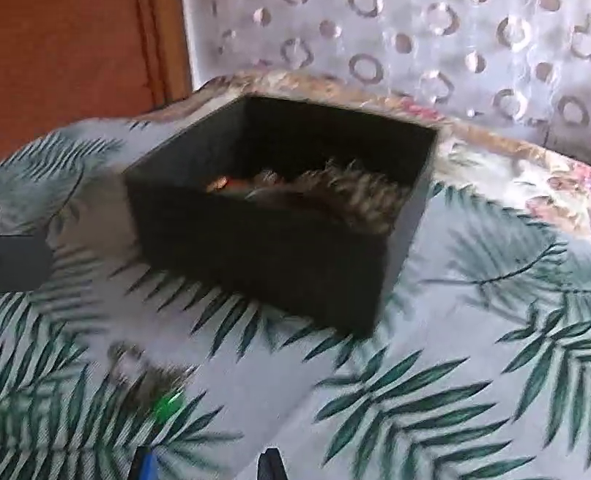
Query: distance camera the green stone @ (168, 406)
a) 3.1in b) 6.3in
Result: b)
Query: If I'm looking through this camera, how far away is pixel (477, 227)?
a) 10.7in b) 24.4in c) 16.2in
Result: a)
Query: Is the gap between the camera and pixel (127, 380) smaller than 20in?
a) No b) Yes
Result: b)
